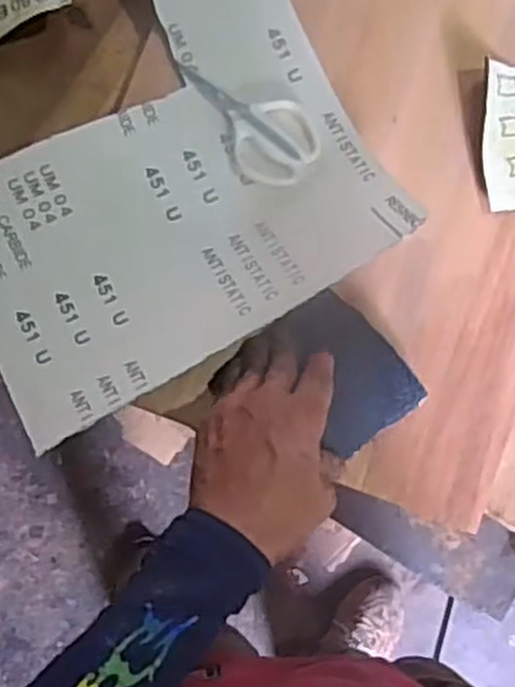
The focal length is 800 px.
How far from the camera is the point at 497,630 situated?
4.492 feet

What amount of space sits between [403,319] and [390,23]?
223 millimetres

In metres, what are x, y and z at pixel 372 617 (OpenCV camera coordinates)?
(0.190, 0.452, 1.275)

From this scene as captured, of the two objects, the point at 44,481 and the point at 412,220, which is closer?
the point at 412,220

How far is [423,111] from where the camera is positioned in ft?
2.049

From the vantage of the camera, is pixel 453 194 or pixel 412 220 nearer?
pixel 412 220

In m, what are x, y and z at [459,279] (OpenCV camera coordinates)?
(0.148, -0.045, 0.602)

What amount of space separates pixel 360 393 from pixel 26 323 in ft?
0.779

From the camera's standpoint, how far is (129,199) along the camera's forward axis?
1.929 feet

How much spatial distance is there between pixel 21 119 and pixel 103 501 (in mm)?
849

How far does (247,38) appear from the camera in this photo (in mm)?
616

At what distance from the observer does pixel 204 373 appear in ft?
1.833

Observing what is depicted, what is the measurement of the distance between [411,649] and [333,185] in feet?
3.198

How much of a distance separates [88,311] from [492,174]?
12.24 inches

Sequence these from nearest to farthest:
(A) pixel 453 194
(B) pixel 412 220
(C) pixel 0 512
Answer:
(B) pixel 412 220 < (A) pixel 453 194 < (C) pixel 0 512

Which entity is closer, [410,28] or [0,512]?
[410,28]

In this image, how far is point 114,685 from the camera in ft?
1.235

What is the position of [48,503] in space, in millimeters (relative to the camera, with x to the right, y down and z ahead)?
(-356, 272, 1331)

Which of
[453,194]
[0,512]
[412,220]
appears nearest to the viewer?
[412,220]

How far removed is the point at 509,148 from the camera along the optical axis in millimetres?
626

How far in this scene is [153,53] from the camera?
0.617m

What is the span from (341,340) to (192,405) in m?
0.113

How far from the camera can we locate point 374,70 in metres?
0.626
